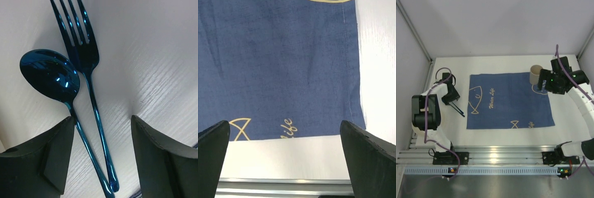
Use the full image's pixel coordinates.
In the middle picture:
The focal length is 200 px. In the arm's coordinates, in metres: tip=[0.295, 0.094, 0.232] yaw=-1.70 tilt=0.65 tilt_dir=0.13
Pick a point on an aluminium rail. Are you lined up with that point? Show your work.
Aluminium rail: at (279, 195)
Going straight down, the gripper lands at: (308, 77)
Offset right in the picture ≈ -0.055 m
Offset up in the picture ≈ -0.272 m
Picture right, in the arm's axes = (cos(yaw), sin(yaw)) = (cos(-1.70), sin(-1.70)) = (-0.129, -0.992)
Picture up, in the arm's axes = (-sin(yaw), cos(yaw)) = (0.992, -0.129)
Move = offset right * picture right + offset up * picture up = -0.055 * (-0.129, -0.992) + (-0.272) * (0.992, -0.129) = (-0.263, 0.090) m
Target = tip + move = (0.295, 0.094) + (-0.263, 0.090) = (0.032, 0.184) m
Distance to move = sqrt((-0.263)^2 + 0.090^2) = 0.278 m
Lined up (within 0.02 m)? 0.278 >= 0.02, so no
